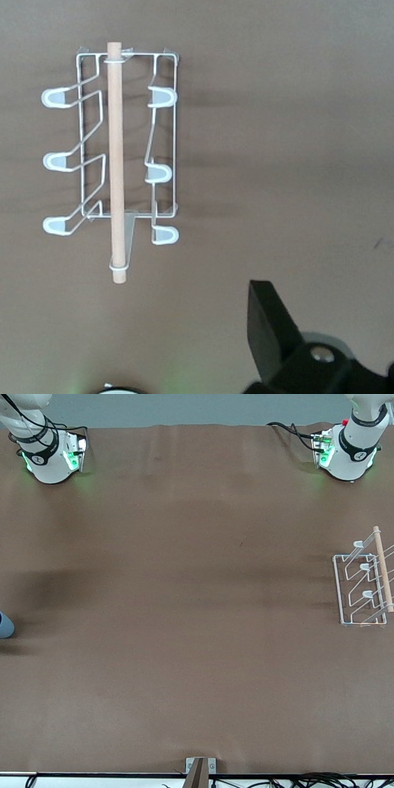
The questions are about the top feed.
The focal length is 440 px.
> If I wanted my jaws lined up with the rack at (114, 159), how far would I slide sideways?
Left: 0.021 m
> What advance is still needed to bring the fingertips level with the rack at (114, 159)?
~0.275 m
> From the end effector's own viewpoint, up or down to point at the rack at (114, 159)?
Up
